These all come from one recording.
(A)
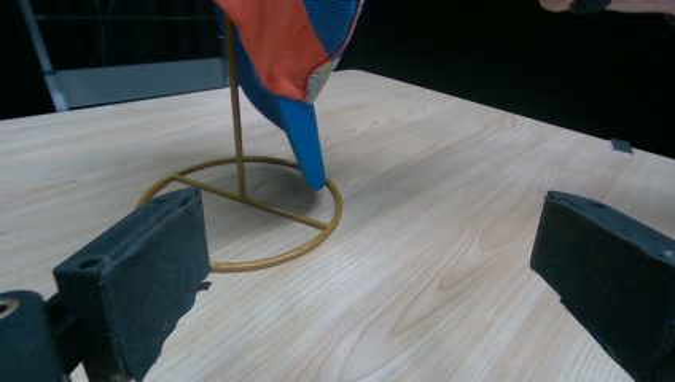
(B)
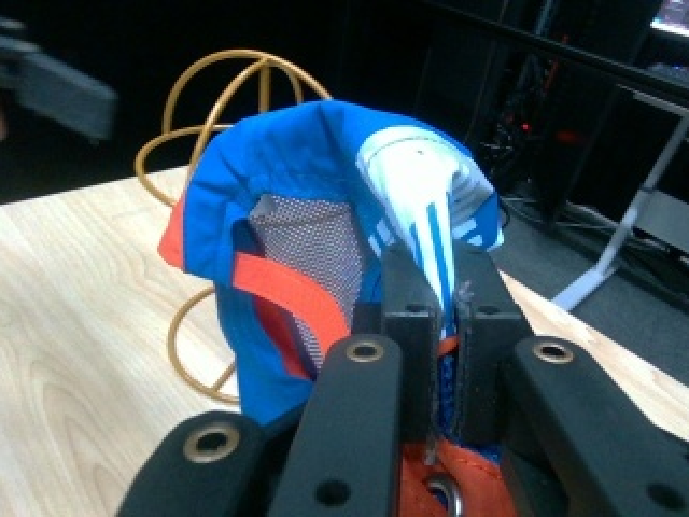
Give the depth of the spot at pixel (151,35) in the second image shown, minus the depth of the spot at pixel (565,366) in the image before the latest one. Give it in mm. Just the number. 1115
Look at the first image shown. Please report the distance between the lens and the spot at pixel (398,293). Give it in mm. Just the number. 208
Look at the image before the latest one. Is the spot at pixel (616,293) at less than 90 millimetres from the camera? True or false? true
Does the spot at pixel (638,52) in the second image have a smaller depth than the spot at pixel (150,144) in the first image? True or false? false
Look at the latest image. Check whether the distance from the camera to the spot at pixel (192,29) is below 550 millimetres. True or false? false
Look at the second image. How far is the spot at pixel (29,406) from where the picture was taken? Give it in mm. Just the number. 368
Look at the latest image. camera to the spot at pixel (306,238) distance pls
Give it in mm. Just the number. 155
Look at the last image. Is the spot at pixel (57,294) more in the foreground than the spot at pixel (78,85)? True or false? false
